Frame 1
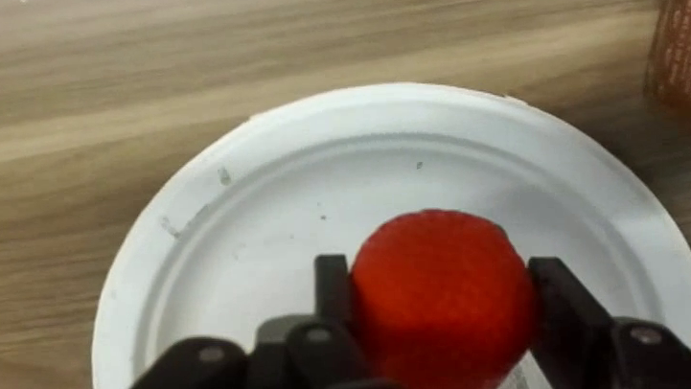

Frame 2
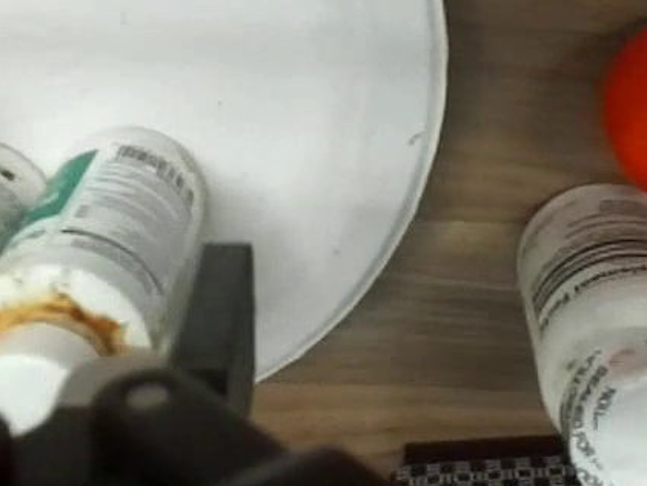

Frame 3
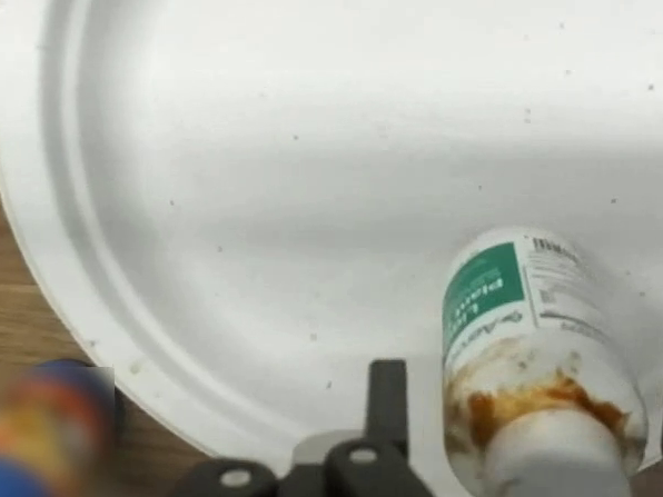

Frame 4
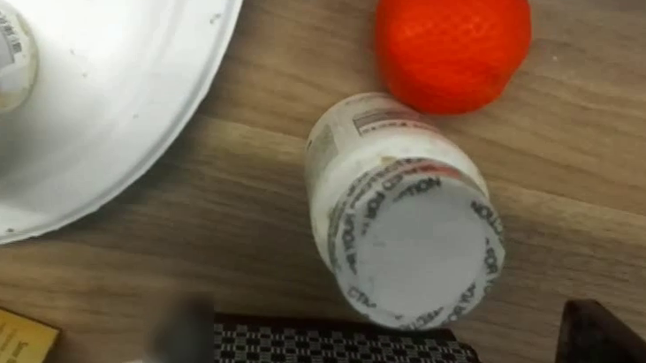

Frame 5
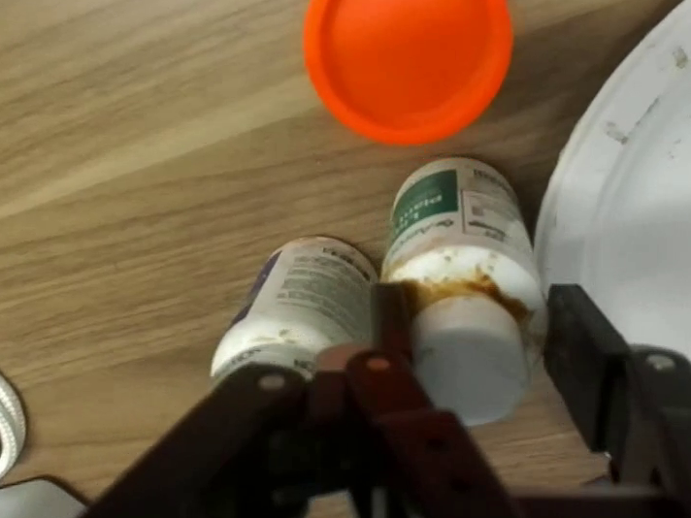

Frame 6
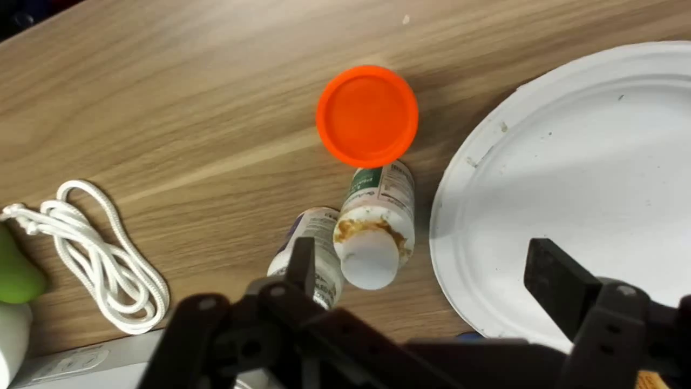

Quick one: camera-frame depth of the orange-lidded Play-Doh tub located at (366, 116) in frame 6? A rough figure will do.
Estimated at 8 inches.
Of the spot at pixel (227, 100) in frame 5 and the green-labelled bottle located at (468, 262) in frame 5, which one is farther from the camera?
The spot at pixel (227, 100) in frame 5 is the more distant one.
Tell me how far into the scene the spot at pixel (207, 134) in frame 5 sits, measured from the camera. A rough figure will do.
Approximately 10 inches.
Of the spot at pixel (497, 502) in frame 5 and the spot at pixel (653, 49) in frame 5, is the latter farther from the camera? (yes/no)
Yes
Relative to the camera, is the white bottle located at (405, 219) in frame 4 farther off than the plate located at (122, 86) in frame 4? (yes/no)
No
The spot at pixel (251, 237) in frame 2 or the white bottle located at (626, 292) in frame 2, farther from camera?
The spot at pixel (251, 237) in frame 2, it's more distant.
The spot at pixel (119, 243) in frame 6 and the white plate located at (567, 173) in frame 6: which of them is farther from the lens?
The spot at pixel (119, 243) in frame 6 is farther.
